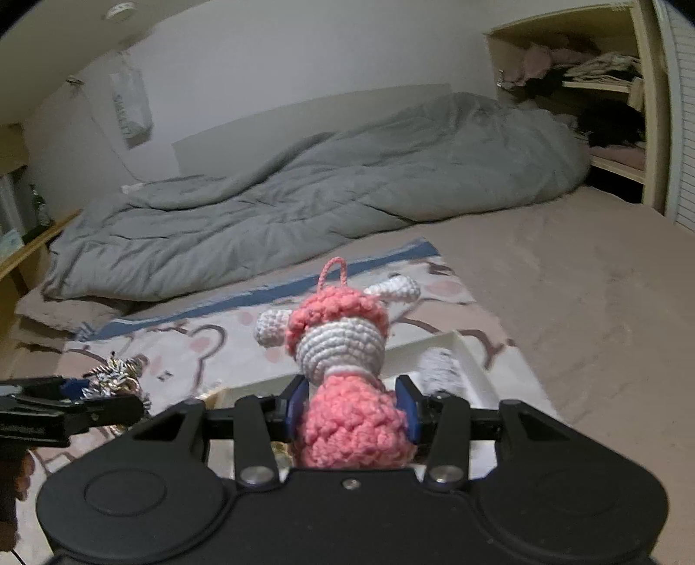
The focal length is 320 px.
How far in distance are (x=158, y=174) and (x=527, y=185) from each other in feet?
4.49

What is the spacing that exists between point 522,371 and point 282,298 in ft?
1.53

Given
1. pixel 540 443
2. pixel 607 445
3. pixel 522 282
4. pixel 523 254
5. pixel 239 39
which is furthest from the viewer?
pixel 239 39

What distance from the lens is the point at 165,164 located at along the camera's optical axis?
1.09 meters

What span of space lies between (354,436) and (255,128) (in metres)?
1.29

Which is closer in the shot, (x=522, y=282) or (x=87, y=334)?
(x=522, y=282)

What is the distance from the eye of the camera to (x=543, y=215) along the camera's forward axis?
727mm

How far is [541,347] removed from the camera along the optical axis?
40.9cm

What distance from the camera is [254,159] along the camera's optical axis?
1.16m

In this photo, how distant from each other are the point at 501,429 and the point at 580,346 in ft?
1.37

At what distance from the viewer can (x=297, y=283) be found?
69.7cm

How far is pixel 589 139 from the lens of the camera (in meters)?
0.82

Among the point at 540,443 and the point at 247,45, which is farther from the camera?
the point at 247,45

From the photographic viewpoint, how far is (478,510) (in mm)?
44

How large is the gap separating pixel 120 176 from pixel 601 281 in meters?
1.67

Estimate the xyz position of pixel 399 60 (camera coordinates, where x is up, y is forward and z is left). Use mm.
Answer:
(969, 1026, -178)

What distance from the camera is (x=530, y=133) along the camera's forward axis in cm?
80.6

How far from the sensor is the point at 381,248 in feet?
2.47

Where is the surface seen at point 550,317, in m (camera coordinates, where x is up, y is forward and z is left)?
(-0.022, 0.450, -0.311)

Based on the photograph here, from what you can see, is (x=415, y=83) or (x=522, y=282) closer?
(x=522, y=282)

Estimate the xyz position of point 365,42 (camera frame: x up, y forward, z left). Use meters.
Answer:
(1.018, 0.968, -0.043)

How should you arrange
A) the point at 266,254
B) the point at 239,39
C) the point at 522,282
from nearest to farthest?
the point at 522,282
the point at 266,254
the point at 239,39

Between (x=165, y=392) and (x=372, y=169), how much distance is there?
0.75 meters
